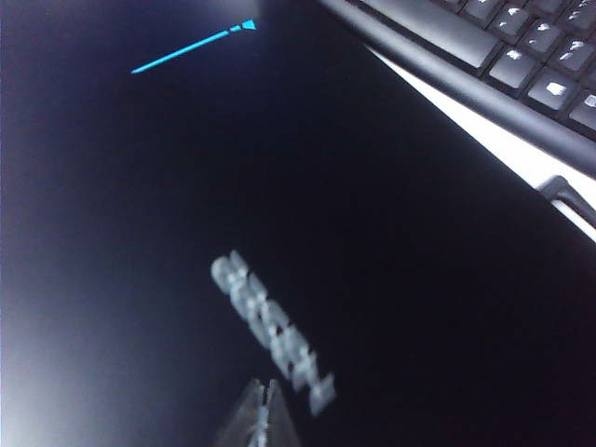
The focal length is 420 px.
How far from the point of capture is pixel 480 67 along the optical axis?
23.7 cm

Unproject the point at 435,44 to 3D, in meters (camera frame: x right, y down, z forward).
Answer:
(0.077, -0.103, 0.247)

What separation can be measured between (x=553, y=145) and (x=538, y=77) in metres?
0.037

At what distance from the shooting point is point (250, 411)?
84 millimetres

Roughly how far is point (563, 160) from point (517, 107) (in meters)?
0.038

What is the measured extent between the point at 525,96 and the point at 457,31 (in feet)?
0.175

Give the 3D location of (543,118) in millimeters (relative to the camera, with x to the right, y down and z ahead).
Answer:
(128, -55, 226)

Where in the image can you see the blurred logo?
(273, 345)

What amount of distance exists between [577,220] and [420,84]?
0.117 metres

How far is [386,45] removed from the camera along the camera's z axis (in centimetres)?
26.3

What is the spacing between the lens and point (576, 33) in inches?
8.62

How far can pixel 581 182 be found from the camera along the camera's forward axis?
0.751 feet

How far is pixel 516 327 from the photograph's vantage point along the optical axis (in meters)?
0.139

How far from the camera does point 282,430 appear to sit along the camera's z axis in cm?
7.9

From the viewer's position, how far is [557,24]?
222 mm

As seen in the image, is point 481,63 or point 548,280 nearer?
point 548,280
